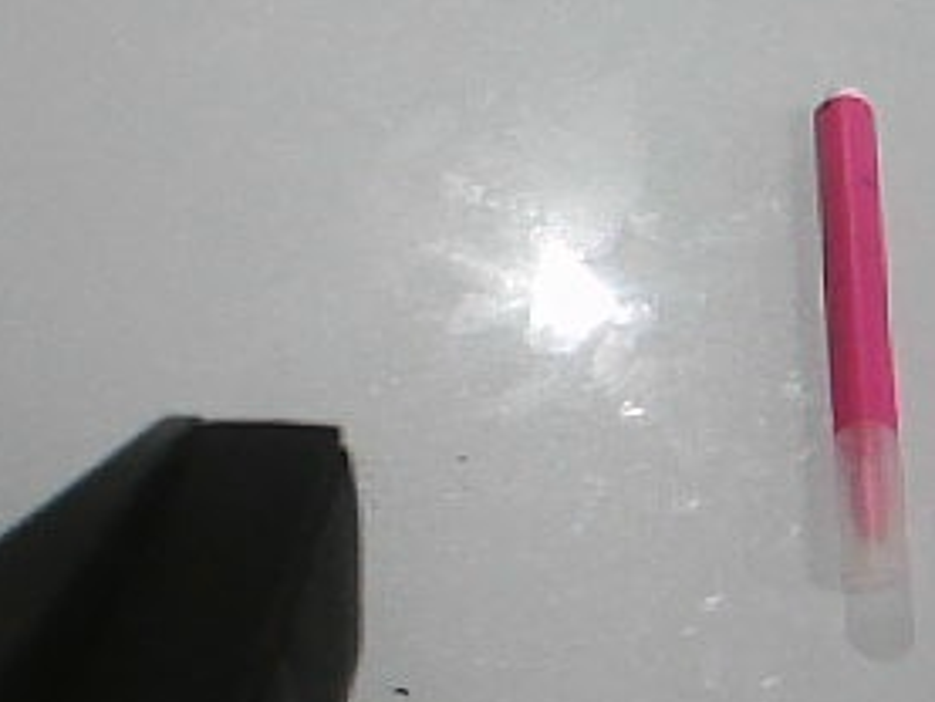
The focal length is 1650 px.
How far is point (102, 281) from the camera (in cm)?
41.9
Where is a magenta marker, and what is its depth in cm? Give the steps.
Position in the image: (848, 153)
Endpoints: (842, 92), (877, 584)
Size in the image = √((877 - 842)² + (584 - 92)²) = 493 px
Actual size ≈ 12.4 cm
Depth = focal length · actual size / size in the image = 1650 · 12.4 / 493 = 41.5 cm
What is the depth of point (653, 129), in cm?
44.3
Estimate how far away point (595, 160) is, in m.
0.44
